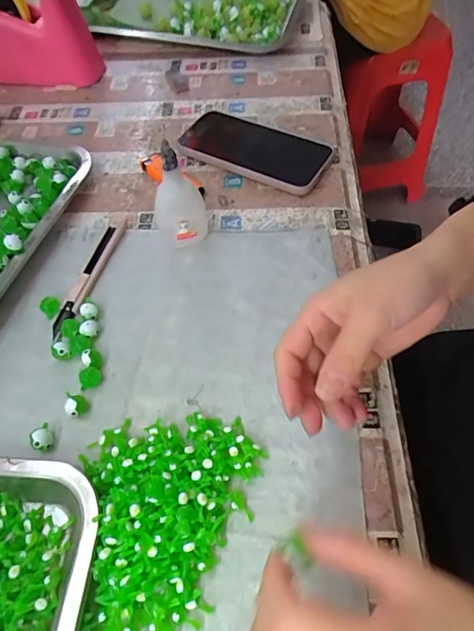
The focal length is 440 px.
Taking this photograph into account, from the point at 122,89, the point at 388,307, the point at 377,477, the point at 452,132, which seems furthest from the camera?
the point at 452,132

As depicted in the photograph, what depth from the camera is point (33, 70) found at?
65.4cm

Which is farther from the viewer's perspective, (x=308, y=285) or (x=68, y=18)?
(x=68, y=18)

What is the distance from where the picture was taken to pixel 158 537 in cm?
25.6

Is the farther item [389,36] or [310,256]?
[389,36]

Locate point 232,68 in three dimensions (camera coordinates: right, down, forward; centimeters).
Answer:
(-0.5, -32.9, 58.7)

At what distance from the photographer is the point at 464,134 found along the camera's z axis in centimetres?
182.1

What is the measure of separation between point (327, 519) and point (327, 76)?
1.724 feet

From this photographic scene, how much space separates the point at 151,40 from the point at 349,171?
1.180 feet

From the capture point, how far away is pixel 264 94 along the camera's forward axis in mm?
557

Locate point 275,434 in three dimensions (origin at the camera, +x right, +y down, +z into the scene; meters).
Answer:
(0.027, 0.083, 0.308)

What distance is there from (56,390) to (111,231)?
16.0 cm

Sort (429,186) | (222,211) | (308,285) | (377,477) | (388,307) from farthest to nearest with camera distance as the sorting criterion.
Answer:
(429,186) > (222,211) > (308,285) > (377,477) > (388,307)

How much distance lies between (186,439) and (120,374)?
7.9 centimetres

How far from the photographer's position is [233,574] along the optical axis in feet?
0.860

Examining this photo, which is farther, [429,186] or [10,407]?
[429,186]

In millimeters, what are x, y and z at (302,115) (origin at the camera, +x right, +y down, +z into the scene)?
(78, -237, 520)

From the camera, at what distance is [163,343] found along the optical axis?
356 millimetres

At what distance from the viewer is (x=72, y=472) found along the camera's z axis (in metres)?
0.279

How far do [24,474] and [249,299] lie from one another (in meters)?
0.212

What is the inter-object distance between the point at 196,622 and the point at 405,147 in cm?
187.7

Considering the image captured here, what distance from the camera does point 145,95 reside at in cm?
57.0

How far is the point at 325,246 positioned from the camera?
1.328 feet
